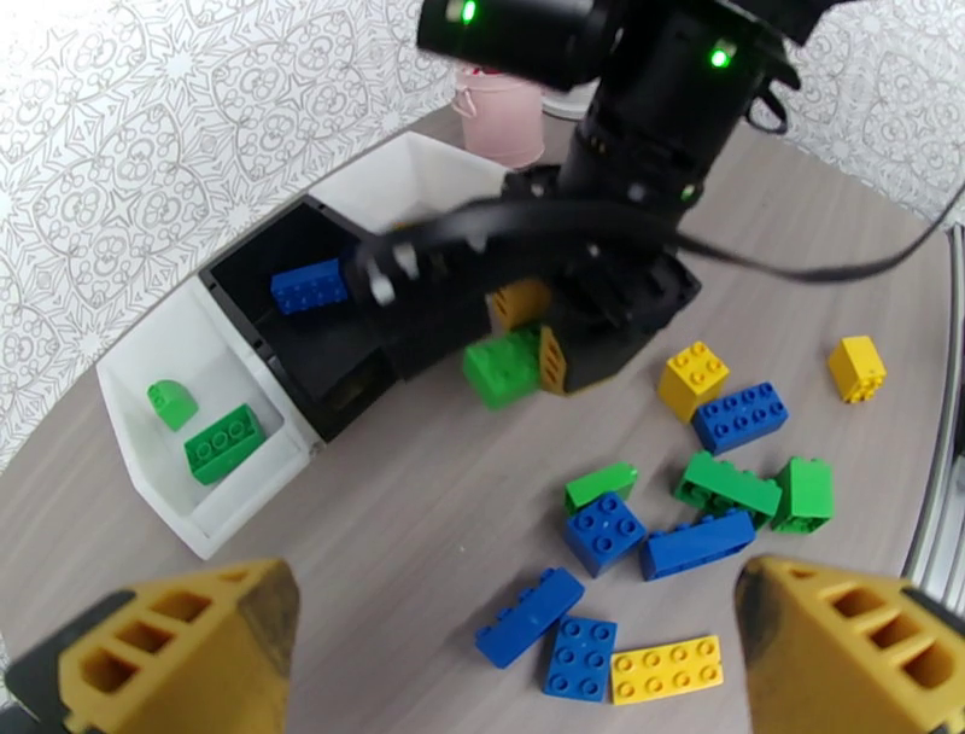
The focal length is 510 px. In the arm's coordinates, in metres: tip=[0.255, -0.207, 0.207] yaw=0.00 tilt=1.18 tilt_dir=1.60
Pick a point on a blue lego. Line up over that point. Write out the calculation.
Blue lego: pixel (308, 286)
Spot straight below the gripper: (534, 664)
Gap right in the image ≈ -0.181 m
Gap up in the image ≈ 0.278 m
Image right, in the arm's axes = (cos(yaw), sin(yaw)) = (cos(0.00), sin(0.00)) = (1.000, 0.000)
Image up, in the arm's axes = (-sin(yaw), cos(yaw)) = (0.000, 1.000)
Move = gap right × image right + gap up × image up = -0.181 × (1.000, 0.000) + 0.278 × (0.000, 1.000) = (-0.181, 0.278) m
Target = tip + move = (0.255, -0.207) + (-0.181, 0.278) = (0.074, 0.071) m
Length of the move = √((-0.181)² + 0.278²) = 0.332 m
Lined up to begin with (within 0.02 m)? 0.332 ≥ 0.02, so no
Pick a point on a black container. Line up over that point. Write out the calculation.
Black container: pixel (241, 289)
Spot straight below the gripper: (534, 664)
Gap right in the image ≈ -0.238 m
Gap up in the image ≈ 0.266 m
Image right, in the arm's axes = (cos(yaw), sin(yaw)) = (cos(0.00), sin(0.00)) = (1.000, 0.000)
Image up, in the arm's axes = (-sin(yaw), cos(yaw)) = (0.000, 1.000)
Move = gap right × image right + gap up × image up = -0.238 × (1.000, 0.000) + 0.266 × (0.000, 1.000) = (-0.238, 0.266) m
Target = tip + move = (0.255, -0.207) + (-0.238, 0.266) = (0.017, 0.059) m
Length of the move = √((-0.238)² + 0.266²) = 0.357 m
Lined up to begin with (within 0.02 m)? 0.357 ≥ 0.02, so no
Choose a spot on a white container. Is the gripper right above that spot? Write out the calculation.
White container: pixel (133, 409)
Spot straight below the gripper: (534, 664)
Gap right in the image ≈ -0.306 m
Gap up in the image ≈ 0.141 m
Image right, in the arm's axes = (cos(yaw), sin(yaw)) = (cos(0.00), sin(0.00)) = (1.000, 0.000)
Image up, in the arm's axes = (-sin(yaw), cos(yaw)) = (0.000, 1.000)
Move = gap right × image right + gap up × image up = -0.306 × (1.000, 0.000) + 0.141 × (0.000, 1.000) = (-0.306, 0.141) m
Target = tip + move = (0.255, -0.207) + (-0.306, 0.141) = (-0.051, -0.066) m
Length of the move = √((-0.306)² + 0.141²) = 0.337 m
Lined up (within 0.02 m)? 0.337 ≥ 0.02, so no
